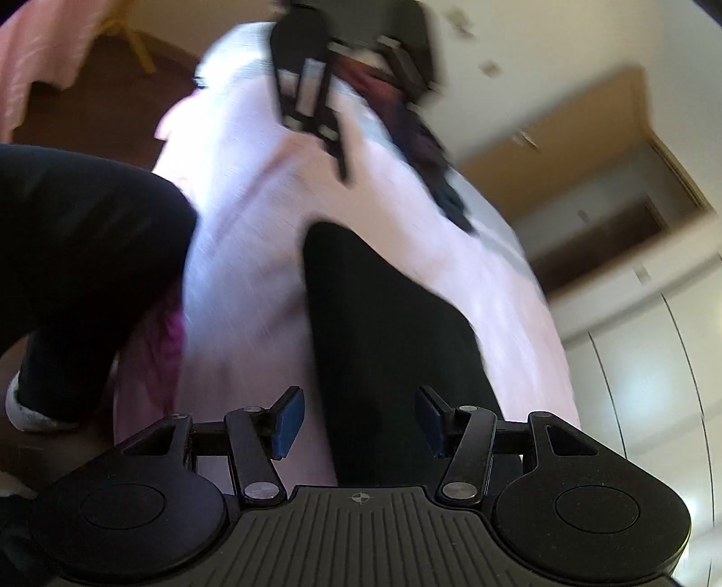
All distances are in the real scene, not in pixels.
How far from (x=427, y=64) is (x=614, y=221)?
2.884m

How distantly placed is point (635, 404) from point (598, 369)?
0.369 meters

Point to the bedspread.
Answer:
[252,253]

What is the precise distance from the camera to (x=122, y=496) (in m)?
0.045

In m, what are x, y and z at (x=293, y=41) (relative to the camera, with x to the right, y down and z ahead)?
(-0.039, -0.150, 0.136)

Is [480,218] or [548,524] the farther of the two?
[480,218]

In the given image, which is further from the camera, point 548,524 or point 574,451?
point 574,451

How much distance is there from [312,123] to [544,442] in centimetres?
18.7

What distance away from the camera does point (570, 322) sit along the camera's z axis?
6.502 ft

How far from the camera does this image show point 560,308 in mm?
2048

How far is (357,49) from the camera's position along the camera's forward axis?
14.8 centimetres

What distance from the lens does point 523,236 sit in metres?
2.669

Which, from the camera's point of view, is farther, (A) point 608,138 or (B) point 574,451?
(A) point 608,138

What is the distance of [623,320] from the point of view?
1.743 meters

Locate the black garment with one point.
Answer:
(383, 343)

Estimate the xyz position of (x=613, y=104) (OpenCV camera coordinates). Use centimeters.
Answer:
(160.8, -135.2, 139.4)

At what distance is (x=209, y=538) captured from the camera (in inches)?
1.59

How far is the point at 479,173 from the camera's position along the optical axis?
6.214ft

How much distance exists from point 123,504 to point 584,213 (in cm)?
307.6
